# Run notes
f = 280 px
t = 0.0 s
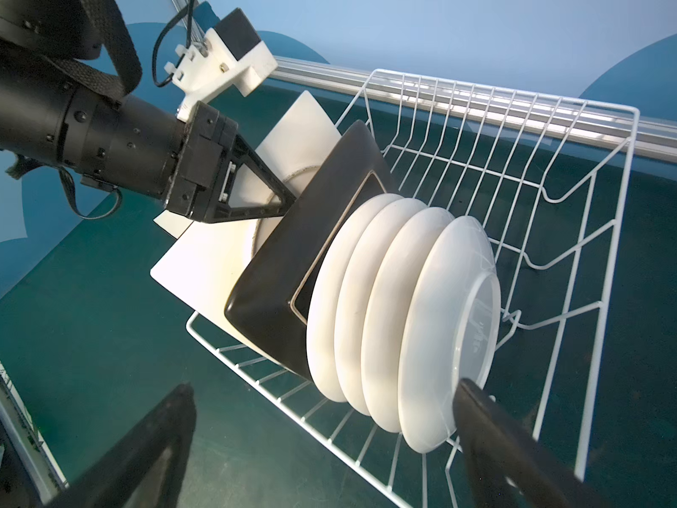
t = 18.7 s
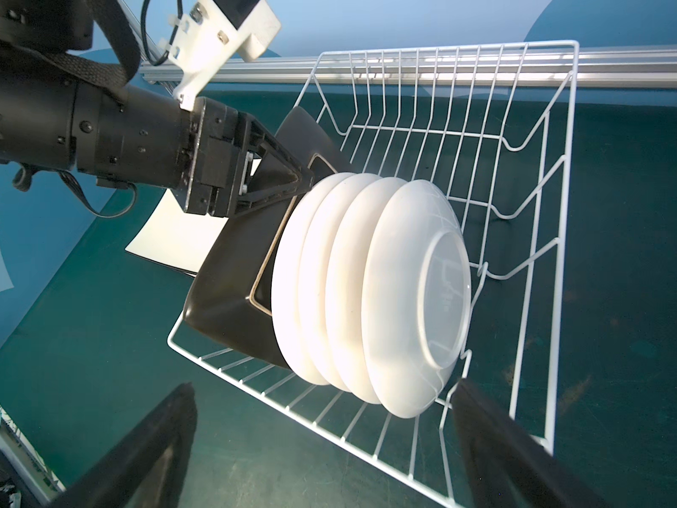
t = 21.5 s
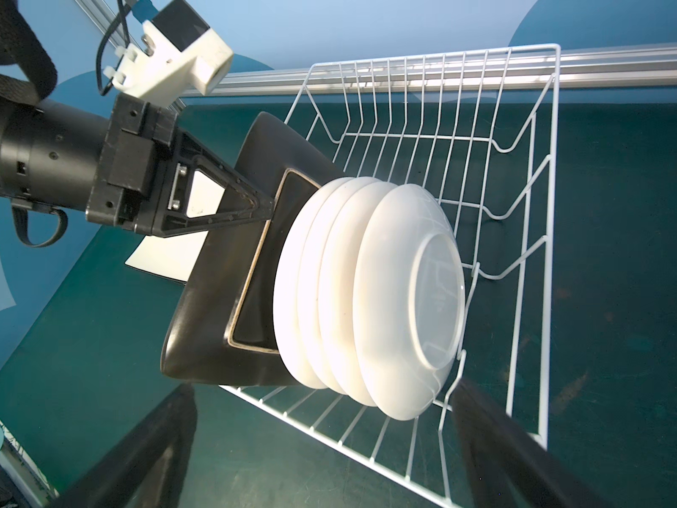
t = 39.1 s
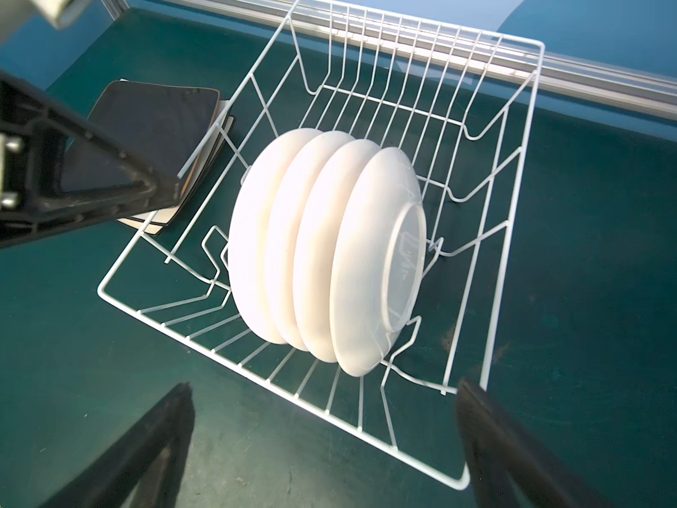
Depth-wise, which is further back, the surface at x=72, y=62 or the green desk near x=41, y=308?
the surface at x=72, y=62

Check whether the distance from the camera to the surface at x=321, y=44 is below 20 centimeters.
no

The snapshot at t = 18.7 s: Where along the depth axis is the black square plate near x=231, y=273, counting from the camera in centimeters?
20.7 centimeters

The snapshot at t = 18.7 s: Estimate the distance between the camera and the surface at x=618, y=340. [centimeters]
31.4 centimeters

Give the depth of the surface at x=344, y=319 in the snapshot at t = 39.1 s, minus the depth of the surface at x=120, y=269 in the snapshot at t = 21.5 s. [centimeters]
-32.6 centimeters

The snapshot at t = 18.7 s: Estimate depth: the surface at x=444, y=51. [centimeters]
40.4 centimeters

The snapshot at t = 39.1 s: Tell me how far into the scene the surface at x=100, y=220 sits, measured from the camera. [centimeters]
15.3 centimeters

